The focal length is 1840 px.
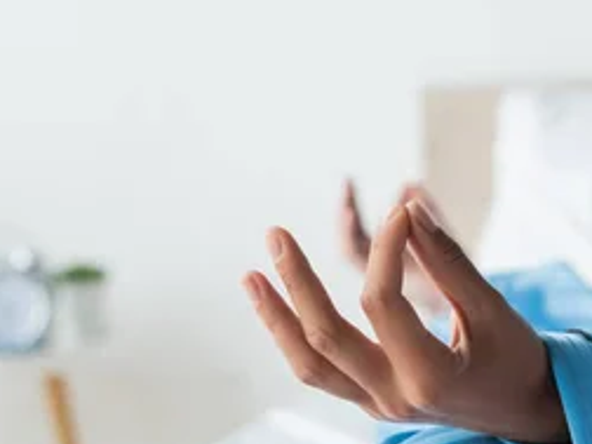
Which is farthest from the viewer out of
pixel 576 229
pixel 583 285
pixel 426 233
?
pixel 576 229

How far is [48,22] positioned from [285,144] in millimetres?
469

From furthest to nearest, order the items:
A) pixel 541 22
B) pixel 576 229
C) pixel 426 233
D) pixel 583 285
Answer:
pixel 541 22 → pixel 576 229 → pixel 583 285 → pixel 426 233

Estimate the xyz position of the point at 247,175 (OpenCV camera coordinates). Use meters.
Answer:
(-0.08, -0.08, 3.08)

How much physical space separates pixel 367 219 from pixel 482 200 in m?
0.24

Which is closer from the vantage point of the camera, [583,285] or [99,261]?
[583,285]

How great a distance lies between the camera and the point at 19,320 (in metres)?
2.98

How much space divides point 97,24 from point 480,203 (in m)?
0.77

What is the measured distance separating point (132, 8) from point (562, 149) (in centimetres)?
94

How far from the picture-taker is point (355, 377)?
83 cm

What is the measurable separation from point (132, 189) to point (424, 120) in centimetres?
55

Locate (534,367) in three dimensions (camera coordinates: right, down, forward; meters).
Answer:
(0.11, 0.07, 0.86)

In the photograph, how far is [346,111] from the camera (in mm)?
3027

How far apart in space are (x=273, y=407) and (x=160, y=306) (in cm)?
26

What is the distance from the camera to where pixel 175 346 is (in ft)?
10.3

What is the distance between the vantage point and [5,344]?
2.99m

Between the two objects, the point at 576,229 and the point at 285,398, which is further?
the point at 285,398

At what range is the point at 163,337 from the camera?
10.4 ft

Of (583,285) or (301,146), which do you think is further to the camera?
(301,146)

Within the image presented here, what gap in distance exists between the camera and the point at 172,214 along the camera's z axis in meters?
3.13

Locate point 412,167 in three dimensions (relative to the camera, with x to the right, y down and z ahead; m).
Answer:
(0.19, -0.09, 3.01)

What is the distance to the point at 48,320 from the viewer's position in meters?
2.98

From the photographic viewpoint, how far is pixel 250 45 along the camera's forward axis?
3.07 metres
